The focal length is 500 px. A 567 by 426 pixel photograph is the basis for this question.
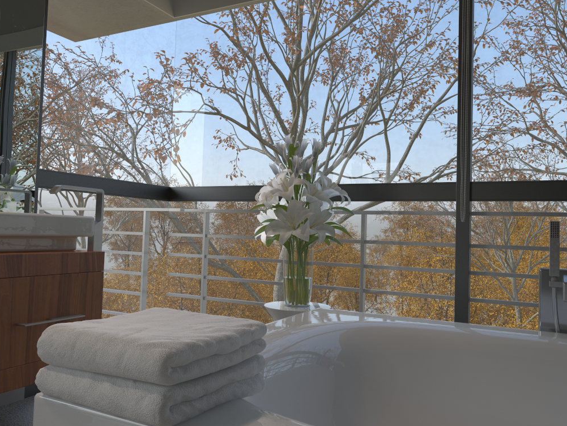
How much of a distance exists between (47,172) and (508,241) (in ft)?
105

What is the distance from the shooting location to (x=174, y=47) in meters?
6.06

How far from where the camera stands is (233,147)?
20303mm

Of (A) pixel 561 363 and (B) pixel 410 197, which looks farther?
(B) pixel 410 197

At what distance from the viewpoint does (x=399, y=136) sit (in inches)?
179

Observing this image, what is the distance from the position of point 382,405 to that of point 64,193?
3.93 metres

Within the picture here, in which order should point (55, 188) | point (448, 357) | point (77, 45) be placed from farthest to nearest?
point (77, 45) > point (55, 188) > point (448, 357)

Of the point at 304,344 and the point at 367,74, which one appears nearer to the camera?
the point at 304,344

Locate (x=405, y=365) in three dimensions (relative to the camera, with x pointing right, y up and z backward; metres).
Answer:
(0.41, -0.51, -1.69)

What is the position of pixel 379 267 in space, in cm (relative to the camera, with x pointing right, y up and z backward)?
(117, -66, -613)

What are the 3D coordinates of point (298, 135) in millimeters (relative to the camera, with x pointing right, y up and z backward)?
(444, 2327, -15144)

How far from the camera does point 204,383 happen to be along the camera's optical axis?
0.85m

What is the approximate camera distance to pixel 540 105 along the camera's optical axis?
3999mm

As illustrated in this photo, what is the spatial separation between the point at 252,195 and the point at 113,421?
2.18 meters

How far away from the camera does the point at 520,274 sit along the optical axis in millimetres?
5074

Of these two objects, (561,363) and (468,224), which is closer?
(561,363)

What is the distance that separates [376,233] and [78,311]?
2.97 metres

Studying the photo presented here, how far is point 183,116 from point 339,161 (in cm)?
1073

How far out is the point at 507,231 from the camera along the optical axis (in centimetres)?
3108

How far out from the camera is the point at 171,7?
3221mm

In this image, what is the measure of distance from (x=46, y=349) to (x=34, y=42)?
6.37ft

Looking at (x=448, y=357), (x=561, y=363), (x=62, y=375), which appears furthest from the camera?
(x=448, y=357)

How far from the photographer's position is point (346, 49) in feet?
59.1
